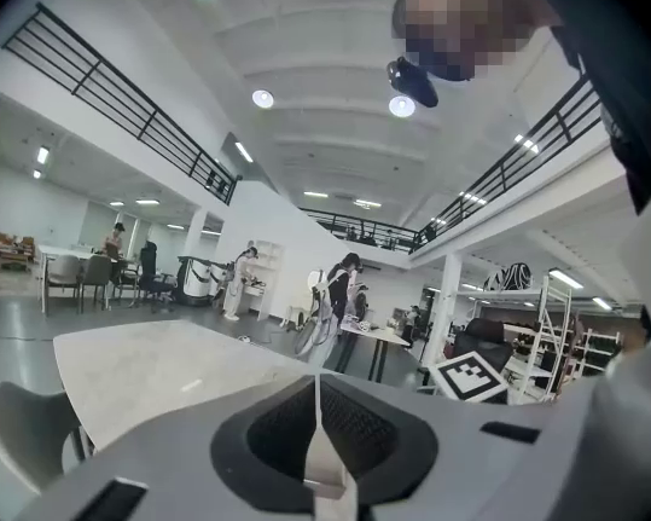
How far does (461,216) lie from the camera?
3.551 m

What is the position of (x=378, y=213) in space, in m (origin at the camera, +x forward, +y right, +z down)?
(8.774, 2.596, -2.330)

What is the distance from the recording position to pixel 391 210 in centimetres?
827.0

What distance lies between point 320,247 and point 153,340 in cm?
405.6

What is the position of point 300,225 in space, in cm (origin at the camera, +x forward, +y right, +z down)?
(454.1, -62.9, -88.7)

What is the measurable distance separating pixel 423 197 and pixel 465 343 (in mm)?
6314

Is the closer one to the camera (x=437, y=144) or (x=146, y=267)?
(x=146, y=267)

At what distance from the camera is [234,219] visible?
15.232 ft

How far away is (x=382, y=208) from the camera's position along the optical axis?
27.497 feet

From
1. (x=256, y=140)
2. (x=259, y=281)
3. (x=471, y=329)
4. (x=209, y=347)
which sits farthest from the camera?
(x=256, y=140)

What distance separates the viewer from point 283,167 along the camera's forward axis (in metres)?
7.391

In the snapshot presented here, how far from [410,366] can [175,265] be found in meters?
8.188

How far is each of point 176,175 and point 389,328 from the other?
15.561 feet

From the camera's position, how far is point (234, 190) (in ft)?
15.895

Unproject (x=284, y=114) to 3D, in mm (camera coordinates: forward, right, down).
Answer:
(4877, -1197, -4584)

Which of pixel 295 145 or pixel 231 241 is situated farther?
pixel 295 145

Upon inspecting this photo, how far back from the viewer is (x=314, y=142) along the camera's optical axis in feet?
19.040

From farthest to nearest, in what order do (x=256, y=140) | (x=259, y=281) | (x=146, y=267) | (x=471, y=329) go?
(x=256, y=140)
(x=259, y=281)
(x=146, y=267)
(x=471, y=329)

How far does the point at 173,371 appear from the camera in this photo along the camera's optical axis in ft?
1.231

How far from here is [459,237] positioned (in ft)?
10.185

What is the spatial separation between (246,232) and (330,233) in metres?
2.166

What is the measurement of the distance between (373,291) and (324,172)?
505.8 cm

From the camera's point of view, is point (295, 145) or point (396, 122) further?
point (295, 145)
